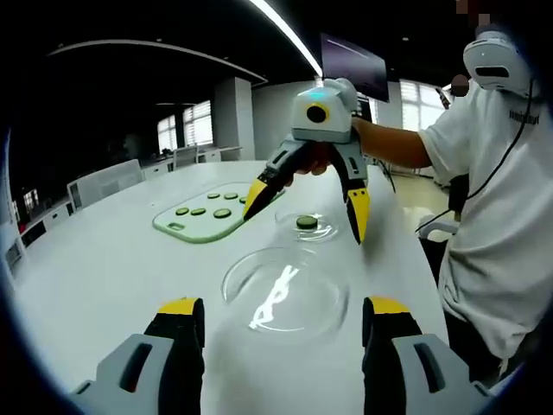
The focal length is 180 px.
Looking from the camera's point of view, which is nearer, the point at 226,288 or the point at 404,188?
the point at 226,288

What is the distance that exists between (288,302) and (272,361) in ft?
0.192

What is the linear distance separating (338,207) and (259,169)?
47.6cm

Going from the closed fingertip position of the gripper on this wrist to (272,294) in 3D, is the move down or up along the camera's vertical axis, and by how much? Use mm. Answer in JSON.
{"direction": "down", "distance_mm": 26}

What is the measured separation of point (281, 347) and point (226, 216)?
237mm

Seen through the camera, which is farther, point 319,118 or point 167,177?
point 167,177

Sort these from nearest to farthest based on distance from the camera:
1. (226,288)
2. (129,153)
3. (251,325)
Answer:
(251,325) < (226,288) < (129,153)

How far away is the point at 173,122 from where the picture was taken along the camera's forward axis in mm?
4198

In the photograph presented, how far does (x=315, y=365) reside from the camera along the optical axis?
0.286 feet

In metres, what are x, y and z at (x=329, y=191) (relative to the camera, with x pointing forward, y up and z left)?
(0.426, 0.046, -0.114)

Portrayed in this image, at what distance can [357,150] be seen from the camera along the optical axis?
20.4cm

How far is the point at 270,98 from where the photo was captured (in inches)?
179.08

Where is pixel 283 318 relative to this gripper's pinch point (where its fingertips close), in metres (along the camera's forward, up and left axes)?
(0.004, -0.036, -0.004)

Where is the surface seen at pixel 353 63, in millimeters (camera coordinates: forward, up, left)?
(735, 846, -415)

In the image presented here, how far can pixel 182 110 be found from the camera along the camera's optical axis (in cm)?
430.3

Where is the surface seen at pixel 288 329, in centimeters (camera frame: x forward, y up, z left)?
(11.8, -9.0, -0.5)

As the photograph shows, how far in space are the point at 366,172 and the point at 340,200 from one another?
0.182m

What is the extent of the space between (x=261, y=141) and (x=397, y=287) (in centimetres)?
543.0

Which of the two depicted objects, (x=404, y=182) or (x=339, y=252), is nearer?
(x=339, y=252)

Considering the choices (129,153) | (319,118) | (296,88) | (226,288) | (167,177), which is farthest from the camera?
(296,88)

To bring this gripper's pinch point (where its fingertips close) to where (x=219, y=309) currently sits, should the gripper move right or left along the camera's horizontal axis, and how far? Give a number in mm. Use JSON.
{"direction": "left", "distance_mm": 51}

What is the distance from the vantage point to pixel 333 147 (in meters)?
0.213

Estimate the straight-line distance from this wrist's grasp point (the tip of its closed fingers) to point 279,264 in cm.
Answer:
7.0

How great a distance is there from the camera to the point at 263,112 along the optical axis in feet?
15.637

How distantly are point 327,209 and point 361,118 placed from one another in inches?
36.98

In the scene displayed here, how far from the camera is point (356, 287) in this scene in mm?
152

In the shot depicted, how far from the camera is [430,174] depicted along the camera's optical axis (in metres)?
3.628
